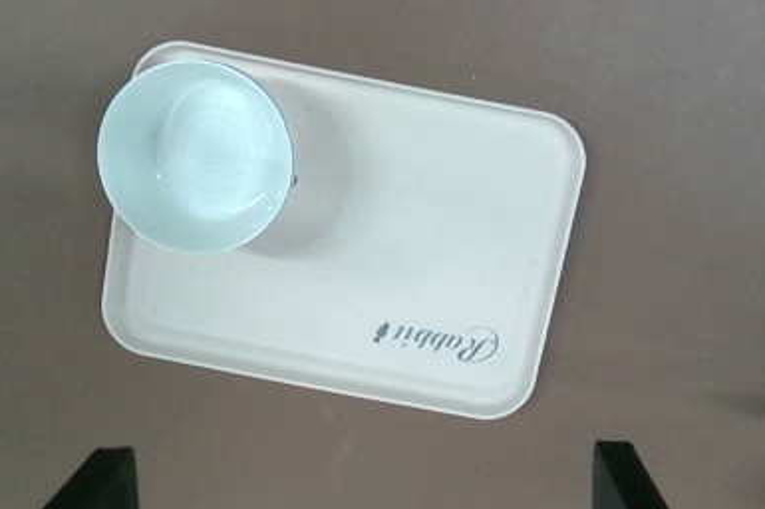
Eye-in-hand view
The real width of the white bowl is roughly 0.117 m.
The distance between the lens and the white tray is 0.536 m.
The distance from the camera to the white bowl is 0.507 m.
